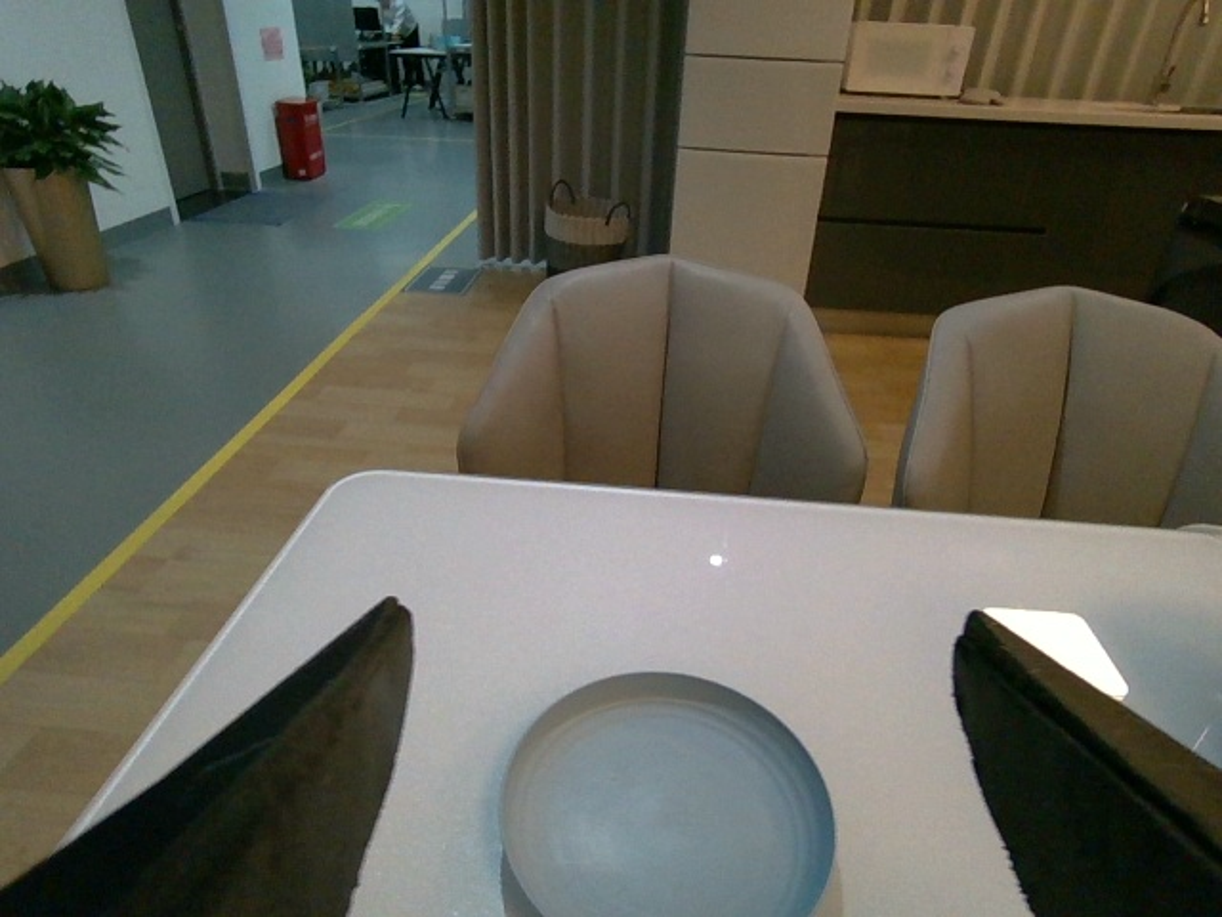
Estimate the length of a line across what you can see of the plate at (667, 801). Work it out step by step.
True span ≈ 20.1 cm
Edges: (503, 794), (827, 794)
Span in pixels = 827 - 503 = 324 px
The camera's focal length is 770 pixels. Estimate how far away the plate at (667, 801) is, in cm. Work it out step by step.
Distance from the camera = focal length * true span / span in pixels = 770 * 20.1 / 324 = 47.8 cm
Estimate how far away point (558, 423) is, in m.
0.908
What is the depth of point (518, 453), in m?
0.877
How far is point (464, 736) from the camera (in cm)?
52.4
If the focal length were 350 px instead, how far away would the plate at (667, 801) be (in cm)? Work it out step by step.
Distance from the camera = focal length * true span / span in pixels = 350 * 20.1 / 324 = 21.7 cm
